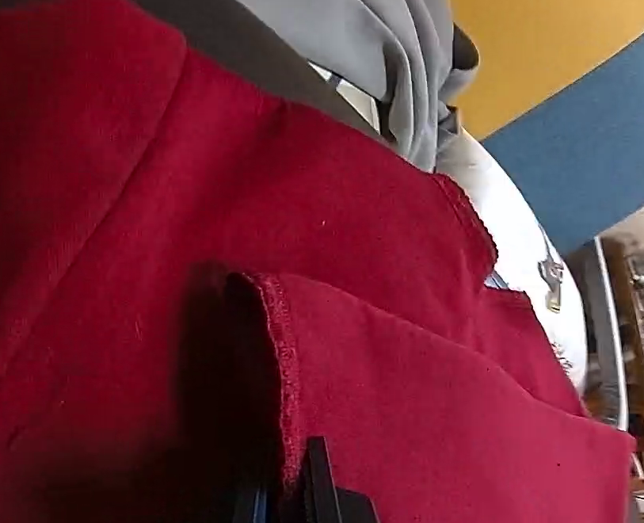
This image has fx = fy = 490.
### Would you say the spot at pixel (x=279, y=411) sits under 20 cm away from the camera? Return JSON.
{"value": true}

### Would you say the spot at pixel (x=157, y=331) sits under 5 cm away from the camera? Return JSON.
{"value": false}

### Would you say the spot at pixel (x=532, y=331) sits under 15 cm away from the camera? Return JSON.
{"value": false}

### Would you say the spot at pixel (x=562, y=224) sits under 60 cm away from the camera? Return JSON.
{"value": false}

